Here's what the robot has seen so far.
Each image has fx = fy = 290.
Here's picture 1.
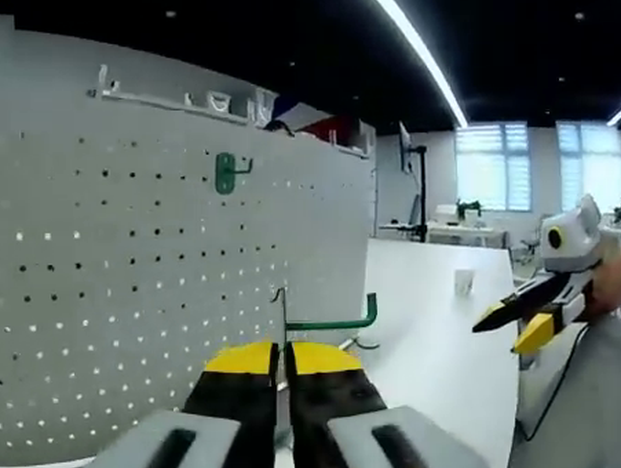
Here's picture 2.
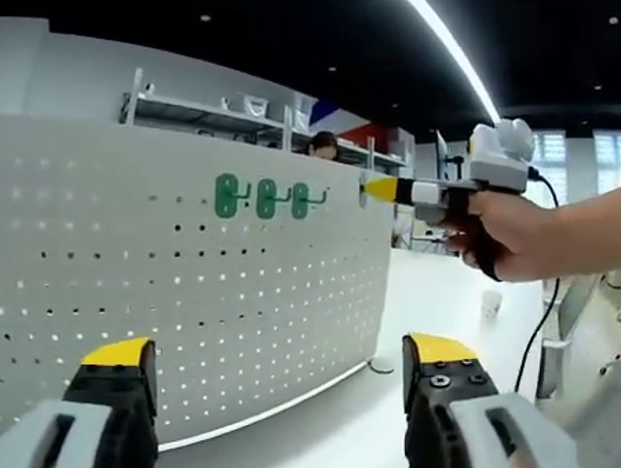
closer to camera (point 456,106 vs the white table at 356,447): The white table at 356,447.
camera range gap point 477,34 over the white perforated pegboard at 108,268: 1980 mm.
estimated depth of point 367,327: 523 mm.
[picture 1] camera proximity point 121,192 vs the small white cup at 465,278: Point 121,192.
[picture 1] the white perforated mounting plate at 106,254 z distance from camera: 202 mm.
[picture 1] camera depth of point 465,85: 3667 mm.
